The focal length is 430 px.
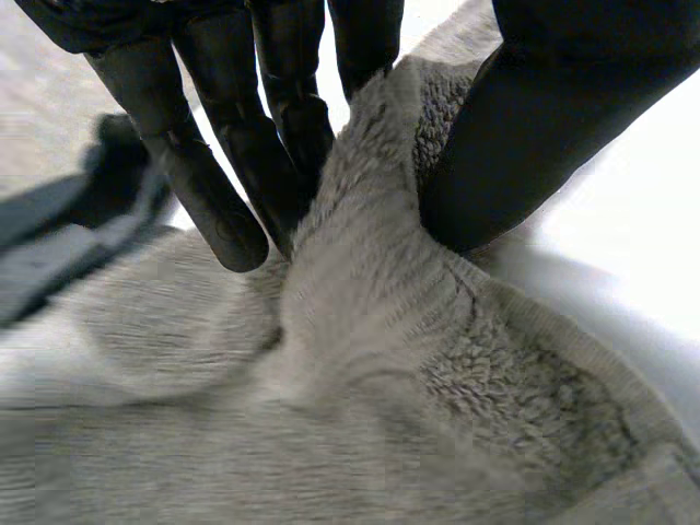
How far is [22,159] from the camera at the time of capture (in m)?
0.512

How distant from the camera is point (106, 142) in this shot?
357 mm

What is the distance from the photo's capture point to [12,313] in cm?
28.7

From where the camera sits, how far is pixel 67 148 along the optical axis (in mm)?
528

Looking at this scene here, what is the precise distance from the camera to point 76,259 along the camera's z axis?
0.309 meters

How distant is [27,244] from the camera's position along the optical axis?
0.305m
